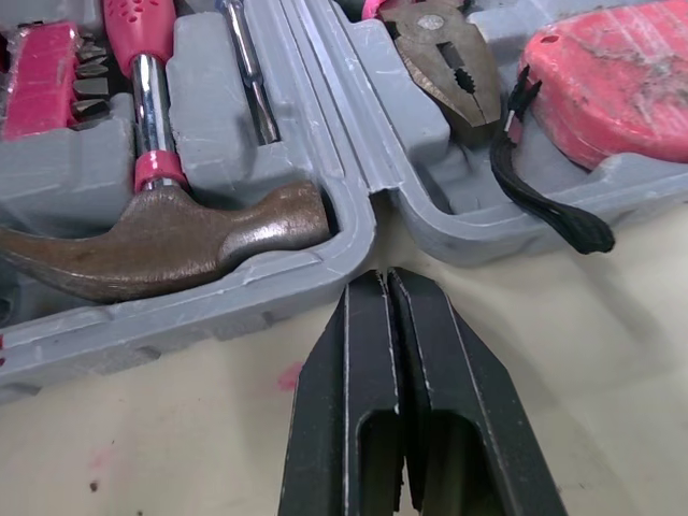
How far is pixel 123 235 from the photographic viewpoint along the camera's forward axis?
0.293 ft

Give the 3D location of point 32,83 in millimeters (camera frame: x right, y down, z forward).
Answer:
(-84, -47, 112)

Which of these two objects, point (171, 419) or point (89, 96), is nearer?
point (171, 419)

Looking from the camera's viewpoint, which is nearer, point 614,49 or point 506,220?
point 506,220

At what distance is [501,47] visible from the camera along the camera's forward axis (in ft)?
0.431

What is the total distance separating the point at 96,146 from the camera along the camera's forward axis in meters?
0.105

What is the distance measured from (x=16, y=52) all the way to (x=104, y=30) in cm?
2.5

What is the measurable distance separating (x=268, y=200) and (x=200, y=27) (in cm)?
7.0

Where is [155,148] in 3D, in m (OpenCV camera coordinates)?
(-0.048, -0.027, 0.106)

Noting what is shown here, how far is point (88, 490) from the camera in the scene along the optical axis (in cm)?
8.9

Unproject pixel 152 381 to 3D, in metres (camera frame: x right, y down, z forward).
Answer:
(-0.045, 0.029, 0.098)

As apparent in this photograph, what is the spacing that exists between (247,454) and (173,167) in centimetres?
6.9

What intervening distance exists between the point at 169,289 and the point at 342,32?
3.54 inches

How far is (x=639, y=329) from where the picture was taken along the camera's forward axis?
0.103 metres

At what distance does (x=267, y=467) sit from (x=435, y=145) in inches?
3.41

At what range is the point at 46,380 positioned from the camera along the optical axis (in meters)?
0.085

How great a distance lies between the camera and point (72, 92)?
114 mm

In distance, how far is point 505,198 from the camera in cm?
11.0

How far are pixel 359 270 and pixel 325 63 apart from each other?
0.065 metres

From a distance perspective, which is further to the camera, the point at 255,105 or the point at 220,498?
the point at 255,105

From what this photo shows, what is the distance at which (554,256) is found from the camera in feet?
0.352
